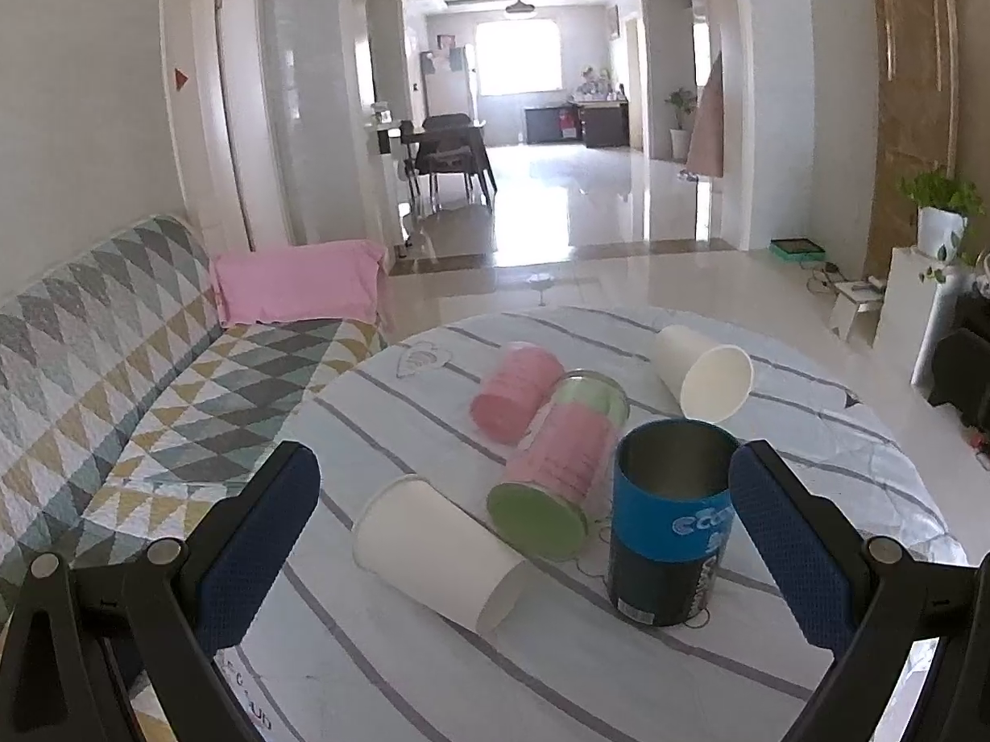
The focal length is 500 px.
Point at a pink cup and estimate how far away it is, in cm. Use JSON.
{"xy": [516, 392], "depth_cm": 37.5}
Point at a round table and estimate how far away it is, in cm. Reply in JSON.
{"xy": [532, 723], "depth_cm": 17.8}
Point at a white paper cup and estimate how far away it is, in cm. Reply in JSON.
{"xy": [440, 553], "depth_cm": 23.1}
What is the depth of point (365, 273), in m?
1.406
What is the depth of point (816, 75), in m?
2.239
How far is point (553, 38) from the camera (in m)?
4.802
